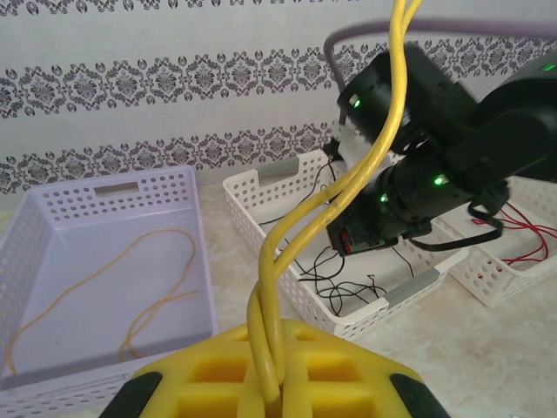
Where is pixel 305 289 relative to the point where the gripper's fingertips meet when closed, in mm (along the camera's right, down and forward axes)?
(35, 51, 281)

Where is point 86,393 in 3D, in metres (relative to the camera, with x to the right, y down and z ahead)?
(-0.178, 0.174, 0.324)

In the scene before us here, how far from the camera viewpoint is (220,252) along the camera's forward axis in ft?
1.73

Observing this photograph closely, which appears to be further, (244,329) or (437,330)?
(437,330)

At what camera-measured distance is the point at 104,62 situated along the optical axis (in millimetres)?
499

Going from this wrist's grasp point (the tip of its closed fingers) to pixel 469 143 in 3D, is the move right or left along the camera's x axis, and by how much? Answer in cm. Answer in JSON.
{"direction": "right", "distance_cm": 11.9}

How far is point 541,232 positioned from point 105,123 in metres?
0.73

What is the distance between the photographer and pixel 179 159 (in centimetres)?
62.2

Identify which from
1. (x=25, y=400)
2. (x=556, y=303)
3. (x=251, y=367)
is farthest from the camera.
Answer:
(x=556, y=303)

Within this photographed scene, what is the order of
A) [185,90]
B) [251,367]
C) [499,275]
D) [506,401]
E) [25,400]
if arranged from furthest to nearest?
[185,90], [499,275], [506,401], [25,400], [251,367]

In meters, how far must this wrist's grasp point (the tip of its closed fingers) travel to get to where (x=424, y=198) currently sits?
0.21

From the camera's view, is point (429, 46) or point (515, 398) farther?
point (429, 46)

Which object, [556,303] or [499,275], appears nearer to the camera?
[499,275]

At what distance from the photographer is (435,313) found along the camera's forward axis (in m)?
0.44

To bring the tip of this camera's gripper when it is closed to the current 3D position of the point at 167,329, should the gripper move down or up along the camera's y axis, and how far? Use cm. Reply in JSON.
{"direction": "down", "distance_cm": 11.1}

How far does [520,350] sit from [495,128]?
34.0cm

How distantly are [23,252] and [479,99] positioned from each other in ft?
2.75

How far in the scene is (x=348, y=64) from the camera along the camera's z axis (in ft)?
1.91

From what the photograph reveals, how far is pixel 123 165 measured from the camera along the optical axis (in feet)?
1.98

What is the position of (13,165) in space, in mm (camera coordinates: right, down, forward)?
(-430, -78, 561)

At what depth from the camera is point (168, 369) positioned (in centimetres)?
6.6

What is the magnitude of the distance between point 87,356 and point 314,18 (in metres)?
0.56

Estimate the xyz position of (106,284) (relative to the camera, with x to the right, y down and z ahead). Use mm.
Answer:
(-232, 101, 476)

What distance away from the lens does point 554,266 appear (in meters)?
0.40

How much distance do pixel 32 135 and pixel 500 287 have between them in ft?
2.31

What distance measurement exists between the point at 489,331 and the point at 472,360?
5.3 cm

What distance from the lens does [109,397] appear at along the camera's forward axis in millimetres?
346
